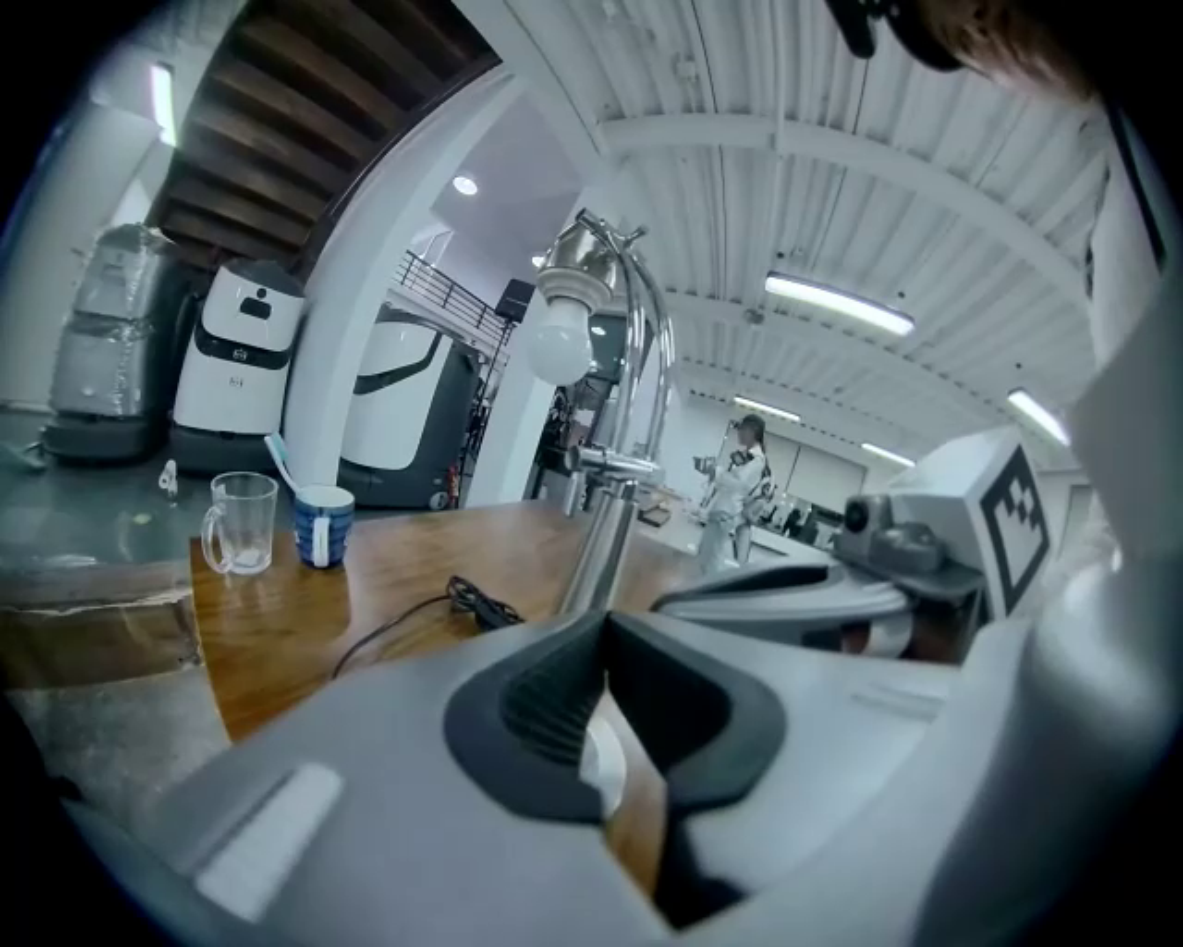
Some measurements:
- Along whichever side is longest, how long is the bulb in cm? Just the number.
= 5.9
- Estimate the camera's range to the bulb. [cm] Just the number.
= 17.3
